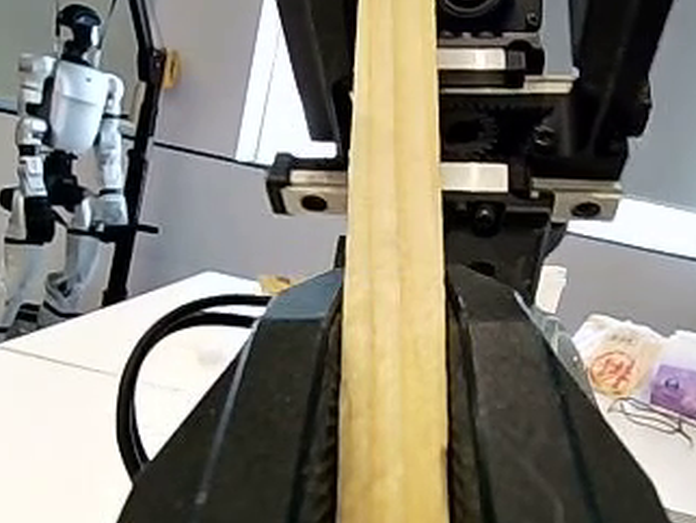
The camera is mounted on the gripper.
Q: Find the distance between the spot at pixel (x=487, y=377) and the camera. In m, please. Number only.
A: 0.067
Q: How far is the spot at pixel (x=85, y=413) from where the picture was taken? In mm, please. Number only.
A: 734
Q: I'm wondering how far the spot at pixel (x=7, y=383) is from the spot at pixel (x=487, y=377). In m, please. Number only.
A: 0.810
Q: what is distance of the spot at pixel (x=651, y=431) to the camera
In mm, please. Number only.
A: 991
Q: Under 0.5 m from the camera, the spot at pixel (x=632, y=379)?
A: No.
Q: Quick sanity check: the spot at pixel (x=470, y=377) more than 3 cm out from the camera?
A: Yes.
